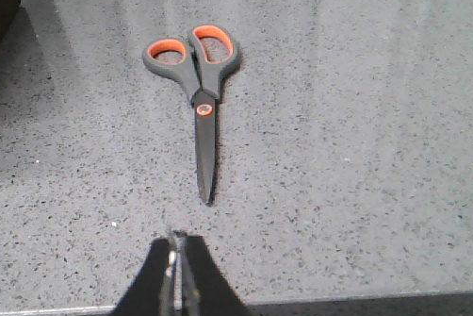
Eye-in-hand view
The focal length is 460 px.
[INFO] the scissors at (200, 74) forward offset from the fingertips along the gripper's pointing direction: 25.9 cm
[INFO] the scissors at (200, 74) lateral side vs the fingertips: right
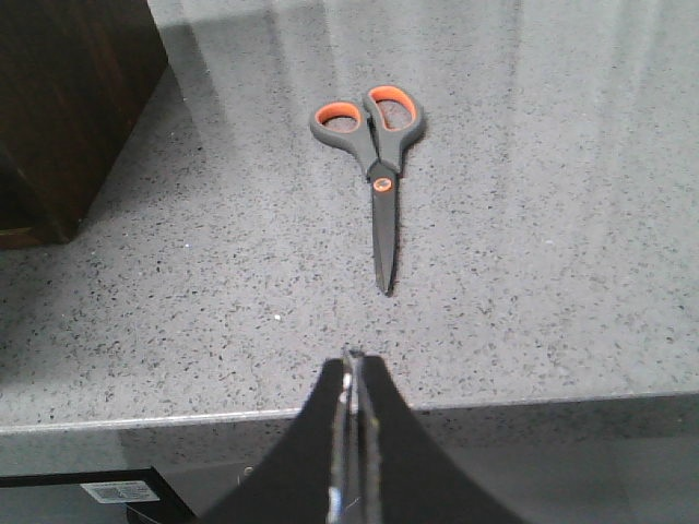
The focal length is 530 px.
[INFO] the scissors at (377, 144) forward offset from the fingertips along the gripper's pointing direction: 26.2 cm
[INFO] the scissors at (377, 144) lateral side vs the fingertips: right
